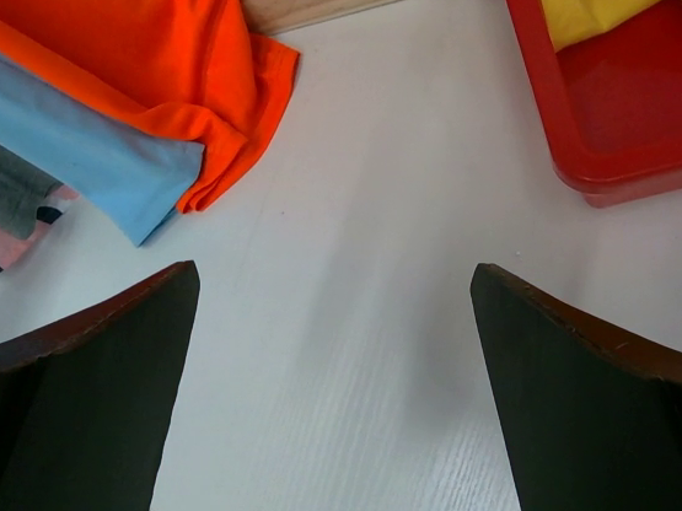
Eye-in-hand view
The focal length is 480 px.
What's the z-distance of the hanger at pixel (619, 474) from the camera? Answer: can't see any hanger
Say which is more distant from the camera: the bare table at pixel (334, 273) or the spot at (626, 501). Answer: the bare table at pixel (334, 273)
